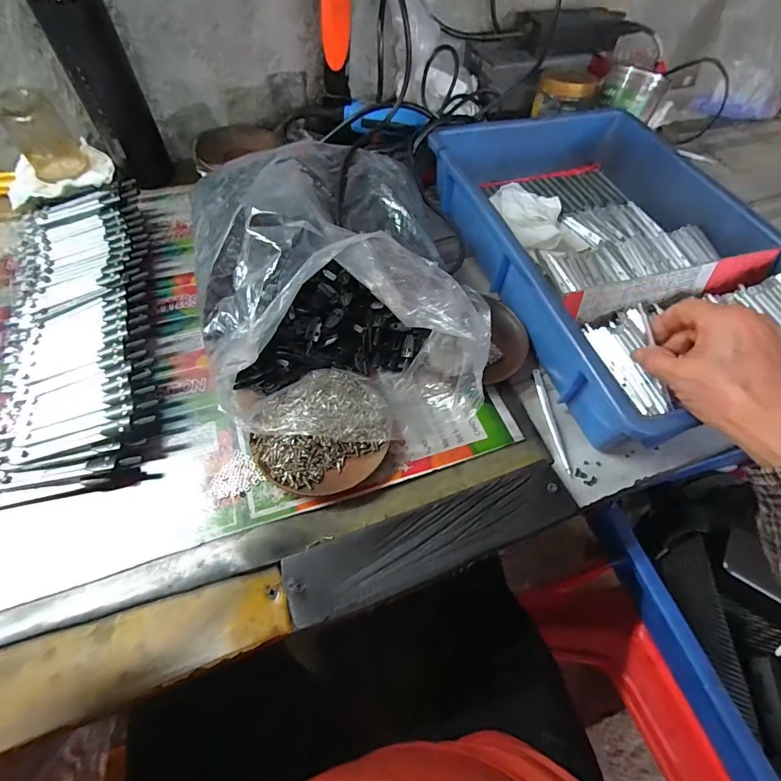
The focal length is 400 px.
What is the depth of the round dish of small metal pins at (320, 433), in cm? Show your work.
Endpoints: (250, 433), (392, 433)
Physical size ≈ 11.8 cm
Size in pixels = 392 − 250 = 142 px
Distance = focal length × physical size ÷ size in pixels = 400 × 11.8 ÷ 142 = 33.2 cm
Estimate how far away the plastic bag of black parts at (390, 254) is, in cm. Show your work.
Endpoints: (404, 168), (404, 438)
Physical size ≈ 24.3 cm
Size in pixels = 438 − 168 = 270 px
Distance = focal length × physical size ÷ size in pixels = 400 × 24.3 ÷ 270 = 36.0 cm
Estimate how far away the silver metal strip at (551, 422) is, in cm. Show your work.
Endpoints: (535, 368), (568, 475)
Physical size ≈ 10.2 cm
Size in pixels = √((568 − 535)² + (475 − 368)²) = 112 px
Distance = focal length × physical size ÷ size in pixels = 400 × 10.2 ÷ 112 = 36.4 cm
